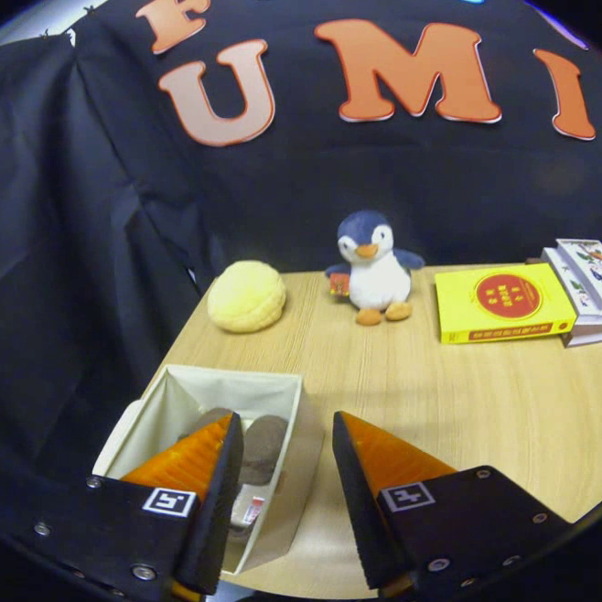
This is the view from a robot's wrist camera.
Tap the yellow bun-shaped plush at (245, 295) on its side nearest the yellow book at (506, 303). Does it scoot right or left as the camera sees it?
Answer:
left
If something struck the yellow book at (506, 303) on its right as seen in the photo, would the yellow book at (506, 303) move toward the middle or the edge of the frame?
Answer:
the middle
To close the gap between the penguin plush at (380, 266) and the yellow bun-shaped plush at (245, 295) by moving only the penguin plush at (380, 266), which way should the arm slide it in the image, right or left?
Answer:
left
